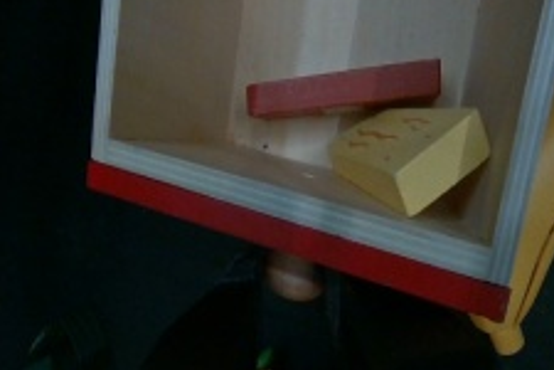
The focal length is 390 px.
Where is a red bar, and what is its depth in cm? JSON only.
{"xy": [345, 92], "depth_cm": 13.3}
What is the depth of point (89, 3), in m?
0.21
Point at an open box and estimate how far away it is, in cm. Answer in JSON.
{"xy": [299, 11], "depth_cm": 15.1}
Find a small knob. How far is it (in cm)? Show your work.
Position in the image: (291, 279)
Edge pixels: (266, 272), (321, 283)
Apparent span = sqrt((321 - 266)^2 + (283 - 272)^2) = 56 px
Actual span: about 1.8 cm
Distance from the camera = focal length * actual span / apparent span = 390 * 1.8 / 56 = 12.5 cm
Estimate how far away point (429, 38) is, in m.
0.14
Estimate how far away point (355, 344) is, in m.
0.10
